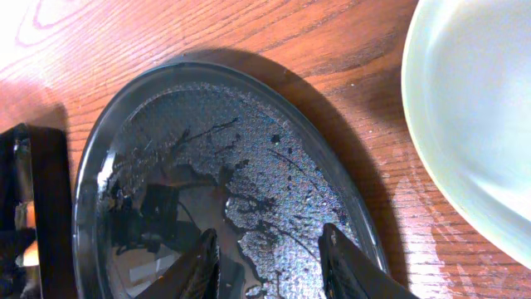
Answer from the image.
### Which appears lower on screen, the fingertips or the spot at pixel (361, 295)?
The spot at pixel (361, 295).

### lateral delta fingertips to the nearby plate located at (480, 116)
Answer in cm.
10.8 centimeters to the right.

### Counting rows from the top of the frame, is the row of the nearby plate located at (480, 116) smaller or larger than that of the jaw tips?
Smaller.

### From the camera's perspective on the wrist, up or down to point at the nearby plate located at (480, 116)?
Up.

